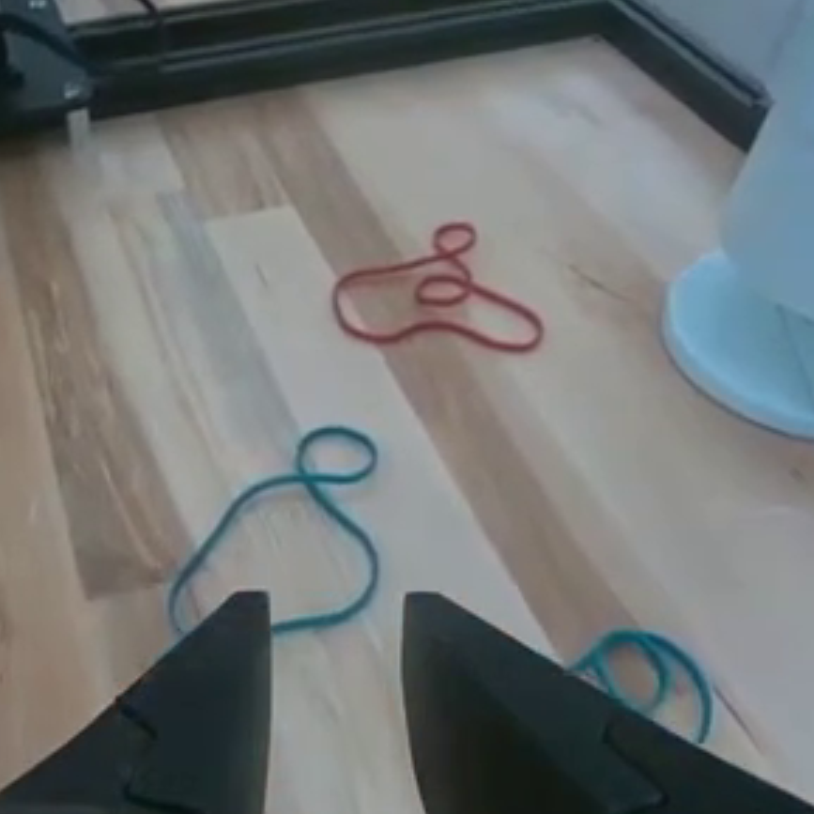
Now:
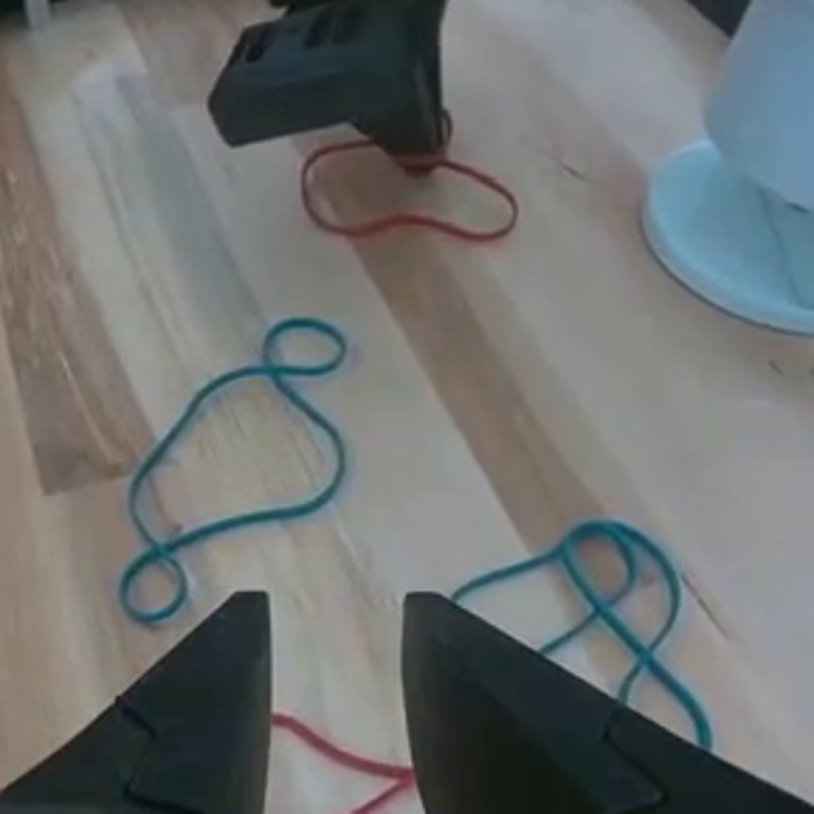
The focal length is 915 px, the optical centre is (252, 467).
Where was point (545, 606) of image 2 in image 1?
hidden
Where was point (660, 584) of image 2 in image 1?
[692, 695]
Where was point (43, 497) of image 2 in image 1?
[86, 603]
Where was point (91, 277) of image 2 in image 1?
[131, 386]
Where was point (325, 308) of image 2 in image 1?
[357, 417]
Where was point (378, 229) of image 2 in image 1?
[407, 336]
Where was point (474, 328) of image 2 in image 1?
[501, 436]
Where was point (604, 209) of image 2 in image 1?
[624, 319]
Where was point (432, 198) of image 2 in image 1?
[459, 307]
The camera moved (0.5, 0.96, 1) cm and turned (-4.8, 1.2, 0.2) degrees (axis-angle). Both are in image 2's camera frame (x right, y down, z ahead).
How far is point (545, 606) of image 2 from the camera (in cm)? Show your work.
In image 1: hidden, so can't triangulate
Estimated depth ≈ 25.7 cm
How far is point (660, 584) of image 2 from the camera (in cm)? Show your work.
In image 1: (692, 695)
Lens distortion: small
With the camera's turn undone = (692, 695) rotated by (4.8, -1.2, -0.2) degrees = (662, 612)
Parallax in y = 612 − 584 = 28 px
Pixels from centre = 612 − 467 = 145 px
Depth = (focal length × move down − pixels from centre × move ahead) / parallax = (915 × 0.96 − 145 × 1) / 28 = (878.4 − 145) / 28 = 733.4 / 28 = 26.2 cm
